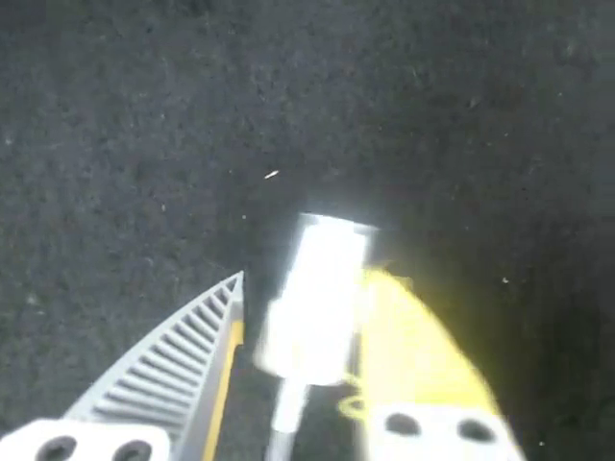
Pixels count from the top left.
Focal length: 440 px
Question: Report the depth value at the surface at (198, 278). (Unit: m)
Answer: Roughly 0.129 m from the viewpoint.

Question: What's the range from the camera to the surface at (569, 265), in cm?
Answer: Depth: 12.5 cm.

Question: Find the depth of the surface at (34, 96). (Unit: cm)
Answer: 12.8 cm, roughly.

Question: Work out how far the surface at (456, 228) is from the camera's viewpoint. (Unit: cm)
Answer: The surface at (456, 228) sits about 12.5 cm away.

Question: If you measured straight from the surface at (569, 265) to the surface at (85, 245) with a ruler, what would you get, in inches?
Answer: Somewhere around 5.6 in.

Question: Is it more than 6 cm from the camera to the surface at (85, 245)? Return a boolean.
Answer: True

